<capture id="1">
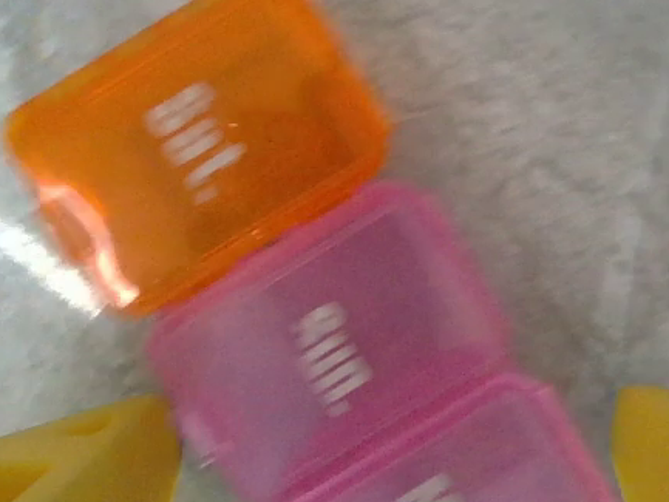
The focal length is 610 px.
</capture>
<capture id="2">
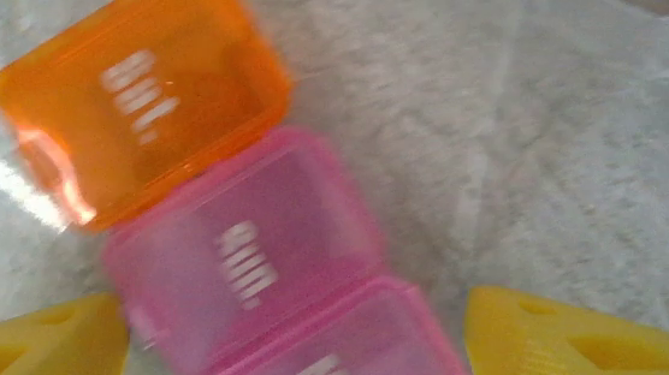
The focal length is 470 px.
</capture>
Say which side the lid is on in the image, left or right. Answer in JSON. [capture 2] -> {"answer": "left"}
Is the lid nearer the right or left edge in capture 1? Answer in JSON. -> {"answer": "left"}
